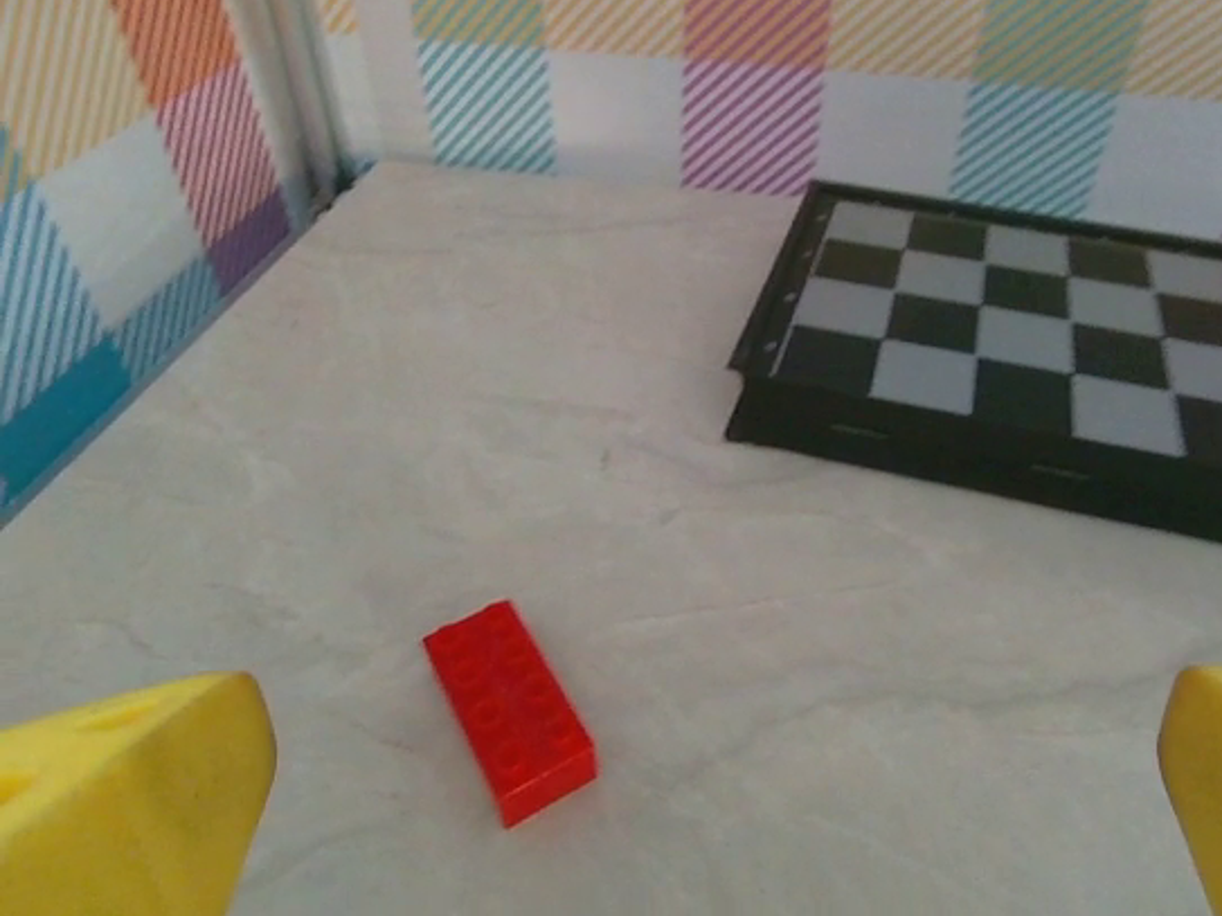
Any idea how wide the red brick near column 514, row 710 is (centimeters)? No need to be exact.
Roughly 3 cm.

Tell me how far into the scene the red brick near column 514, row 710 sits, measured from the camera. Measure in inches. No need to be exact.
It's 11 in away.

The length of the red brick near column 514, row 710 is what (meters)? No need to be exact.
I'd guess 0.06 m.

